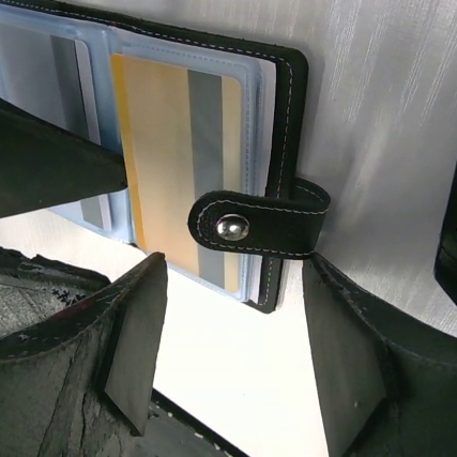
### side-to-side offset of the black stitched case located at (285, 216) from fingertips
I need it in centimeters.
Approximately 1.5 centimeters to the right.

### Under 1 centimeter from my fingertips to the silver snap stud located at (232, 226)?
No

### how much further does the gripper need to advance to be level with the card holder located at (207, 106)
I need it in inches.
1.1 inches from the fingertips.

